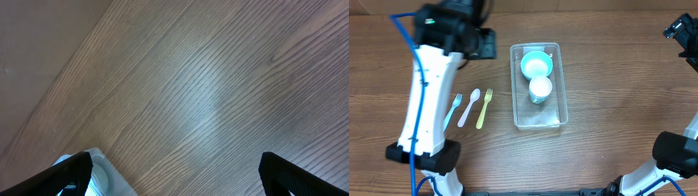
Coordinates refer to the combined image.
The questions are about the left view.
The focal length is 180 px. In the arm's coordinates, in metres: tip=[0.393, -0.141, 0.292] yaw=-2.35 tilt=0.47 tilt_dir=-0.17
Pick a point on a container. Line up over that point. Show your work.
Container: at (112, 177)
Spot straight below the gripper: (212, 107)
Error right in the picture ≈ -0.257 m
Error up in the picture ≈ -0.196 m
Picture right, in the arm's axes = (cos(yaw), sin(yaw)) = (cos(-2.35), sin(-2.35)) = (-0.703, -0.711)
Picture up, in the arm's axes = (-sin(yaw), cos(yaw)) = (0.711, -0.703)
Move = error right × picture right + error up × picture up = -0.257 × (-0.703, -0.711) + (-0.196) × (0.711, -0.703) = (0.041, 0.321) m
New position = tip + move = (0.393, -0.141) + (0.041, 0.321) = (0.434, 0.180) m
Length of the move = √(0.041² + 0.321²) = 0.324 m
Lined up to begin with (within 0.02 m)? 0.324 ≥ 0.02, so no
